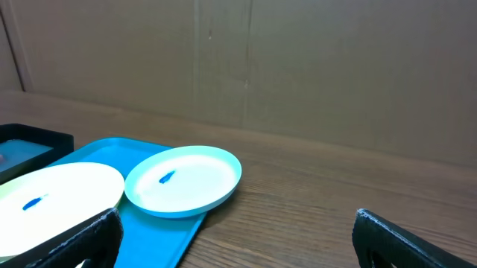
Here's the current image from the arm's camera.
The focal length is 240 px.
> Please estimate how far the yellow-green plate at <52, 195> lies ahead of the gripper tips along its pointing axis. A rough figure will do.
9 in.
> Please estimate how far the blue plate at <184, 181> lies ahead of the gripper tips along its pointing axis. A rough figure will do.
11 in.
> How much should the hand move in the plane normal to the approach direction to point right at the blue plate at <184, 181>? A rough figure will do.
The sideways and vertical offset from the gripper's axis to the blue plate at <184, 181> is 4 in to the left and 7 in down.
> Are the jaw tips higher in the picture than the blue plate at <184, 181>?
No.
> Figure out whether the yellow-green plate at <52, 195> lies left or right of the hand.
My answer: left.
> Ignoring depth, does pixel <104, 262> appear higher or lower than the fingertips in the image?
In the image, pixel <104, 262> appears lower than the fingertips.
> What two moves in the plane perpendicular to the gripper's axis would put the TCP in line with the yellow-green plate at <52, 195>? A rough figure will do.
The gripper should go 11 in to the left and 7 in down.
